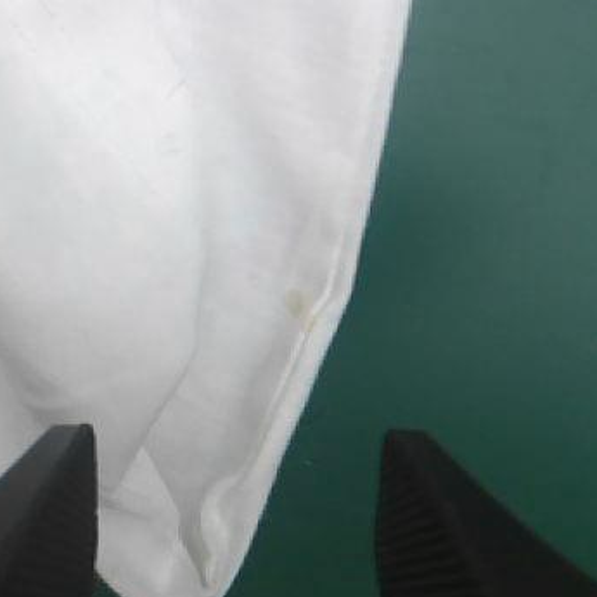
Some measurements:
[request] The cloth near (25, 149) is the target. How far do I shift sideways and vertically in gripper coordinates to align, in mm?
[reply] left 40 millimeters; up 37 millimeters
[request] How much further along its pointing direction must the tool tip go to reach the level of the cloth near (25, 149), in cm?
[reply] around 6 centimeters
